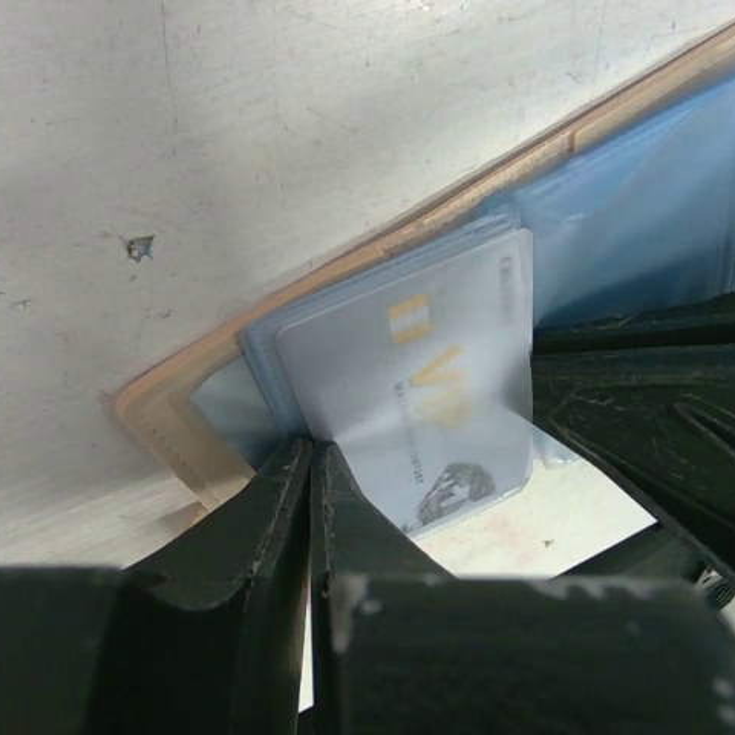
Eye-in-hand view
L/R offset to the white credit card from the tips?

The TCP must translate sideways to align with the white credit card, by 2.1 cm to the right.

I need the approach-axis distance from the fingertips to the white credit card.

Ignoring sideways offset, the white credit card is ahead of the fingertips along the gripper's axis by 1.1 cm.

